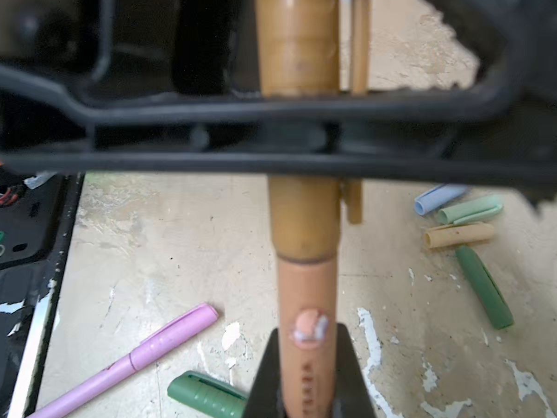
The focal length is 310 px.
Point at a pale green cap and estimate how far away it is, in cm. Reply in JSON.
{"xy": [471, 211], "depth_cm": 27.1}
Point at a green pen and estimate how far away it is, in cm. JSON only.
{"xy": [205, 396], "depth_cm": 19.3}
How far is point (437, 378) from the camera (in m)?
0.207
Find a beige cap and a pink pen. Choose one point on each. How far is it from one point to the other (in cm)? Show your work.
Beige cap: pixel (458, 235), depth ≈ 25.7 cm
Pink pen: pixel (112, 374), depth ≈ 20.2 cm
Offset in the image plane ≈ 26.1 cm
Depth offset = 25.7 - 20.2 = 5.5 cm
Distance = √(offset in the image plane² + depth offset²) = √(26.1² + 5.5²) = 26.7 cm
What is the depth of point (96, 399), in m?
0.202
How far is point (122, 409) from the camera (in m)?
0.199
